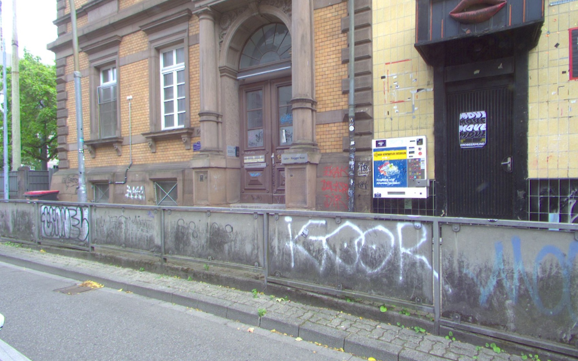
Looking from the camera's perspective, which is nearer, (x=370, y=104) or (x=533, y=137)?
(x=533, y=137)

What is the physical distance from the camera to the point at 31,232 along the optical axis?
25.3ft

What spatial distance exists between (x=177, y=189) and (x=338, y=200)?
4738 millimetres

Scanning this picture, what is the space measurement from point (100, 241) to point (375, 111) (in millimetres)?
5715

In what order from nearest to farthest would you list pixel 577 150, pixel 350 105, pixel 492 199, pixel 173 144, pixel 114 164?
pixel 577 150
pixel 492 199
pixel 350 105
pixel 173 144
pixel 114 164

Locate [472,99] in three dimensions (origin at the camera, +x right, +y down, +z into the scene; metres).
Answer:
(3.23, -1.37, 5.78)

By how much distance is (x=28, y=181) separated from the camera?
532 inches

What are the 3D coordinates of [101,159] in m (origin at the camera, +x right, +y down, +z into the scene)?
(-6.14, -0.66, 11.17)

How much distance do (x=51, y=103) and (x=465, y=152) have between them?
26.0 meters

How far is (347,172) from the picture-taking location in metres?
6.56

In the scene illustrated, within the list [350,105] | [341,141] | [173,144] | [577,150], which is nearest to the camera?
[577,150]

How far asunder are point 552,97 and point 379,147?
2.68 meters

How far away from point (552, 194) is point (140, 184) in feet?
31.5

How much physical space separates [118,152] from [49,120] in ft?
65.9

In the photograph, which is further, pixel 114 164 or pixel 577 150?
pixel 114 164

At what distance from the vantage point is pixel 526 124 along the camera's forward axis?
523 centimetres

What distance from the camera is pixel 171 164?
9399 mm

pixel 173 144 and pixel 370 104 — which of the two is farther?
pixel 173 144

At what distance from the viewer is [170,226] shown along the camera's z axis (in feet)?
17.4

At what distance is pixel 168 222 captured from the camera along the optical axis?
17.5ft

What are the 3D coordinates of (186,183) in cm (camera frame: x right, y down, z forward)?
(-269, 8, 884)

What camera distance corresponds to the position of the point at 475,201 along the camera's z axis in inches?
226

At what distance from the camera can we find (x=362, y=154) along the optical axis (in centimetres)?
659
